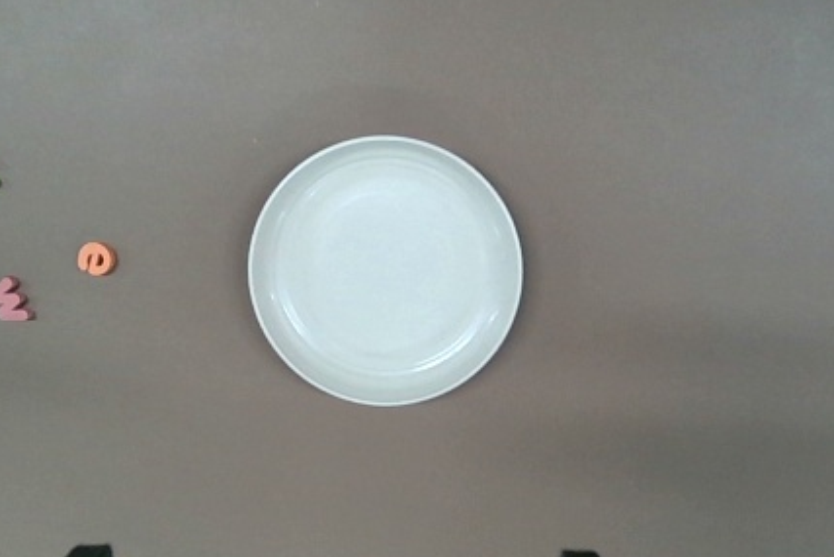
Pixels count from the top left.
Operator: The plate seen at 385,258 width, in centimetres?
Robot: about 19.8 centimetres
